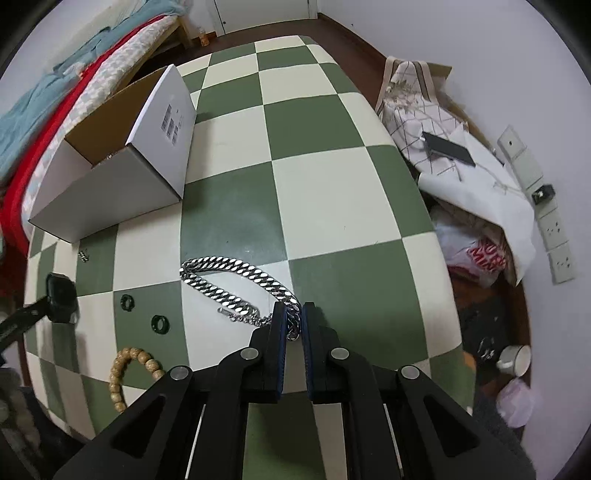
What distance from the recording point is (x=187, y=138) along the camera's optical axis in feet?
0.56

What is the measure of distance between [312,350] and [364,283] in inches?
2.52

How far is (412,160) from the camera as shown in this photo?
477 millimetres

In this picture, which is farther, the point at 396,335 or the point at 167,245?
the point at 167,245

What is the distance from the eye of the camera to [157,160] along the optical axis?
12.2 cm

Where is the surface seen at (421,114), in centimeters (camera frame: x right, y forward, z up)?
(34.9, 46.9, 37.5)

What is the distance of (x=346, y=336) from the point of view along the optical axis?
0.396ft

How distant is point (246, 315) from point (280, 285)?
2.7 cm

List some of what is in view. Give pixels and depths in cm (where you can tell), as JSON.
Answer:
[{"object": "wooden bead bracelet", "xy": [126, 373]}, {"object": "phone", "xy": [447, 148], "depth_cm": 42.3}, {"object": "white cardboard box", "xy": [111, 181], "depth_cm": 11.3}, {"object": "checkered table", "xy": [332, 192], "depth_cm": 14.9}, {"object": "cup", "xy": [515, 360]}, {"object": "silver chain", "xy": [245, 269]}]

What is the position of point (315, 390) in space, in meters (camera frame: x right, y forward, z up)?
(0.007, 0.061, -0.043)

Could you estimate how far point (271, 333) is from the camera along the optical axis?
89 mm

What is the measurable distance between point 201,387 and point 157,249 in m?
0.12

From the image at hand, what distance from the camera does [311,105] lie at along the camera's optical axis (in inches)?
7.08

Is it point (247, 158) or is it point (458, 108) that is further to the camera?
point (458, 108)

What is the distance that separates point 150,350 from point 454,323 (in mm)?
206

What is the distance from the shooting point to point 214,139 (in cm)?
17.7

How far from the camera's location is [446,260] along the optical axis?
477 mm

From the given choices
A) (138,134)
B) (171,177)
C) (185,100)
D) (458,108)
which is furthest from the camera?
(458,108)
